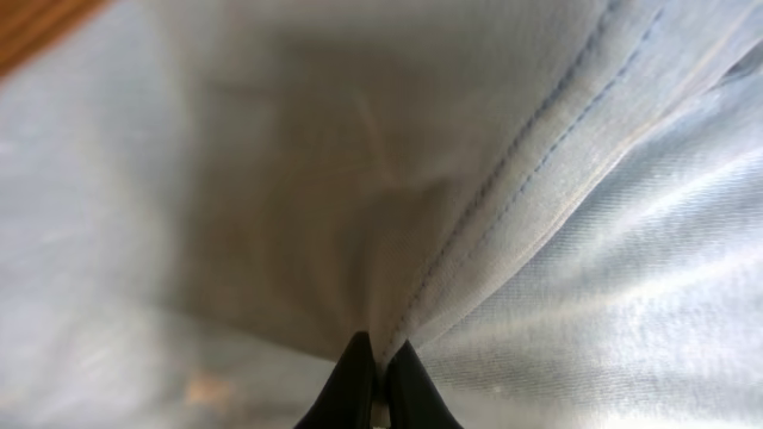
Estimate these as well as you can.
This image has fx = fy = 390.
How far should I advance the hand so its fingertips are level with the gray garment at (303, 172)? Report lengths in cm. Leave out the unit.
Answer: 1.7
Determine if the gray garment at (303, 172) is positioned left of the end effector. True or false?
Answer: true
